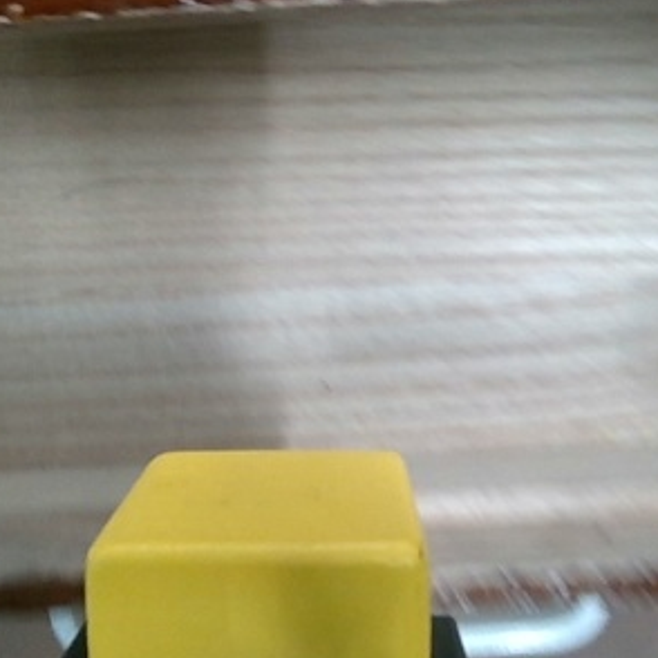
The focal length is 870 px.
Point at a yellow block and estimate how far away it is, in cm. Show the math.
Pixel: (256, 580)
Edge pixels: (90, 651), (428, 651)
Size in pixels = 428 - 90 = 338 px
Real size ≈ 4.9 cm
Distance from the camera = focal length × real size / size in pixels = 870 × 4.9 / 338 = 12.6 cm
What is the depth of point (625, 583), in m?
0.215
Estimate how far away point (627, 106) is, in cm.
26.0
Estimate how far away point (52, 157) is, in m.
0.262
